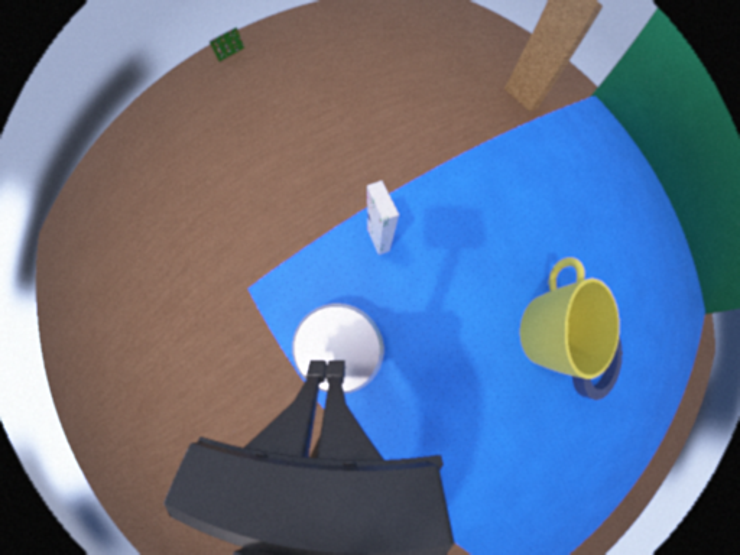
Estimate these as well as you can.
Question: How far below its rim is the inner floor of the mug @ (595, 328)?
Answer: About 8.2 centimeters.

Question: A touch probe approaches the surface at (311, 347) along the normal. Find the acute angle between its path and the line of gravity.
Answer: About 0 degrees.

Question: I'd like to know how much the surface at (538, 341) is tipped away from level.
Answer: About 86 degrees.

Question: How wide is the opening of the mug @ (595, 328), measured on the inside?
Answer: About 9.2 centimeters.

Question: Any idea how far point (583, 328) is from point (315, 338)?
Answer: About 31.3 centimeters.

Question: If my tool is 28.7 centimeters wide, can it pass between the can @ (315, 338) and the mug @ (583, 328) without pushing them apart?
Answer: No.

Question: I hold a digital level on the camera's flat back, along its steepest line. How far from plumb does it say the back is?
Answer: About 79 degrees.

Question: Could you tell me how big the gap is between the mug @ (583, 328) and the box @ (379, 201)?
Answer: About 17.2 centimeters.

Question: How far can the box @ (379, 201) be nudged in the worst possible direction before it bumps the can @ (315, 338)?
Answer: About 6.2 centimeters.

